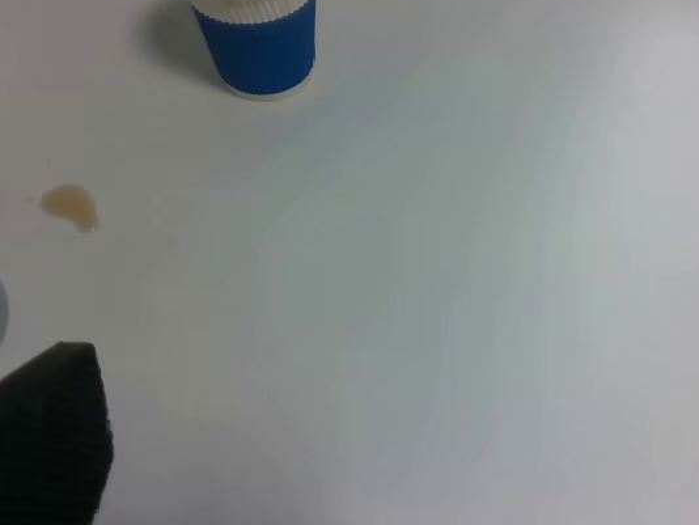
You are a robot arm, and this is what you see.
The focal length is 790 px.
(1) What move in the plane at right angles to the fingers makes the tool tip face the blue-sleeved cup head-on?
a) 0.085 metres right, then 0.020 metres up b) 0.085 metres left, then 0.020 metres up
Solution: b
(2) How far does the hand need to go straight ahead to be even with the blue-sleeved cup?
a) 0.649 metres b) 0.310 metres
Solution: b
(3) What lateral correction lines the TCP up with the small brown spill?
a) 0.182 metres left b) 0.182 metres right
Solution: a
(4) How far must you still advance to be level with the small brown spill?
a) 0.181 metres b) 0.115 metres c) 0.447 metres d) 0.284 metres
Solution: d
